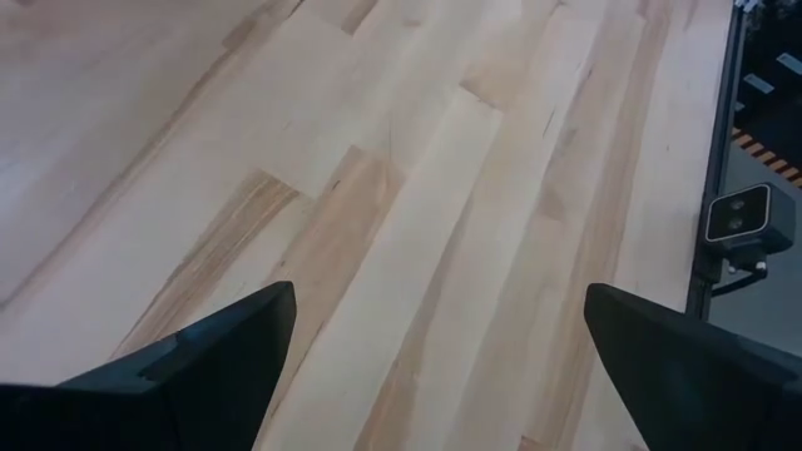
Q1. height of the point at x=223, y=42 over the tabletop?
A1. Roughly 0.0 cm

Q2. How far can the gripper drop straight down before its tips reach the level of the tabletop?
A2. Roughly 13.9 cm

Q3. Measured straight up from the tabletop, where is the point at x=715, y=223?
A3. Roughly 2.0 cm

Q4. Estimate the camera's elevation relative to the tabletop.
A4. Roughly 24.2 cm

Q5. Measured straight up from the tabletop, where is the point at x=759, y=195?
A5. Roughly 4.9 cm

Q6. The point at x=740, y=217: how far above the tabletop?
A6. Roughly 3.7 cm

